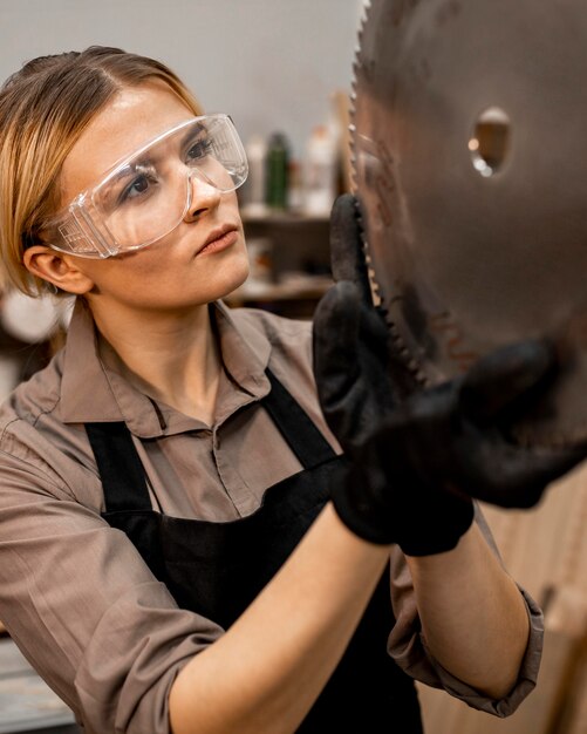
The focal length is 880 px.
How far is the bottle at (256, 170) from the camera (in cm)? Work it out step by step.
Opposite edges: (255, 135), (253, 215)
Actual size ≈ 35.5 cm
Size in pixels = √((255 - 253)² + (215 - 135)²) = 80 px
Distance = focal length × actual size / size in pixels = 880 × 35.5 / 80 = 390.5 cm
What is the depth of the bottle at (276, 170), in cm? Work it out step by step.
Opposite edges: (279, 132), (276, 209)
Actual size ≈ 34.2 cm
Size in pixels = √((279 - 276)² + (209 - 132)²) = 77 px
Distance = focal length × actual size / size in pixels = 880 × 34.2 / 77 = 390.9 cm
